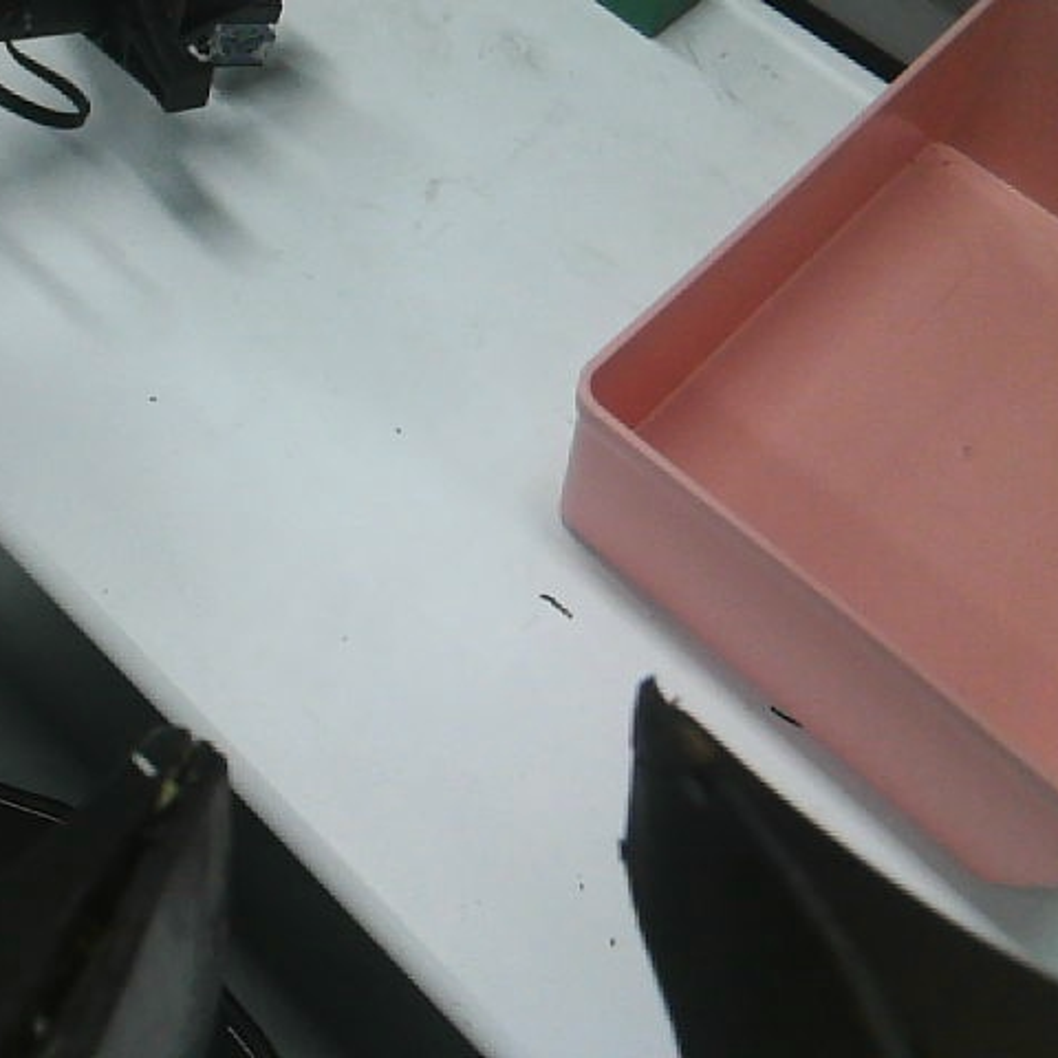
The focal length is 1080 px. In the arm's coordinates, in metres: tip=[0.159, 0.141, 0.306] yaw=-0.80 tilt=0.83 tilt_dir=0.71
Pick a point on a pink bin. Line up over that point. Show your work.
Pink bin: at (840, 457)
Where the gripper would land: (371, 984)
Offset right in the picture ≈ 0.201 m
Offset up in the picture ≈ 0.206 m
Picture right, in the arm's axes = (cos(yaw), sin(yaw)) = (cos(-0.80), sin(-0.80)) = (0.697, -0.717)
Picture up, in the arm's axes = (-sin(yaw), cos(yaw)) = (0.717, 0.697)
Move = offset right · picture right + offset up · picture up = 0.201 · (0.697, -0.717) + 0.206 · (0.717, 0.697) = (0.288, -0.001) m
New position = tip + move = (0.159, 0.141) + (0.288, -0.001) = (0.447, 0.140) m
Length of the move = √(0.288² + (-0.001)²) = 0.288 m
Lined up before the move (within 0.02 m)? 0.288 ≥ 0.02, so no
